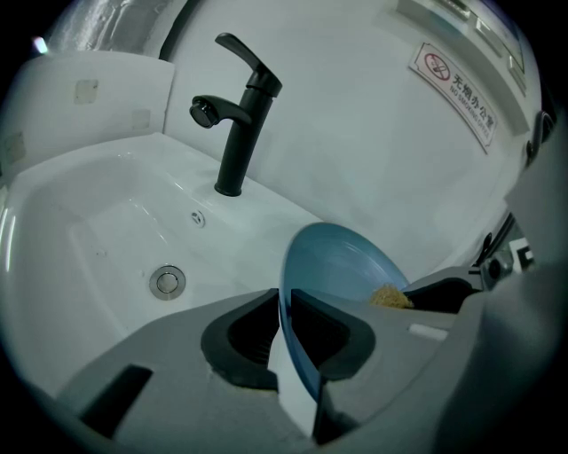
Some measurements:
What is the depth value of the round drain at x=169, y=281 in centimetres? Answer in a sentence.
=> Measured from the camera, the round drain at x=169, y=281 is 17.3 cm away.
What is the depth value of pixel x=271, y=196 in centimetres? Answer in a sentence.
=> Measured from the camera, pixel x=271, y=196 is 24.5 cm away.
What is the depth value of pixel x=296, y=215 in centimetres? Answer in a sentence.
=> Measured from the camera, pixel x=296, y=215 is 23.4 cm away.
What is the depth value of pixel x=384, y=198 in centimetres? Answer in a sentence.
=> Measured from the camera, pixel x=384, y=198 is 22.5 cm away.
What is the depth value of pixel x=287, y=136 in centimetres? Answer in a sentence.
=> Measured from the camera, pixel x=287, y=136 is 23.1 cm away.
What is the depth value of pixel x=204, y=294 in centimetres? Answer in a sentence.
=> Measured from the camera, pixel x=204, y=294 is 18.7 cm away.
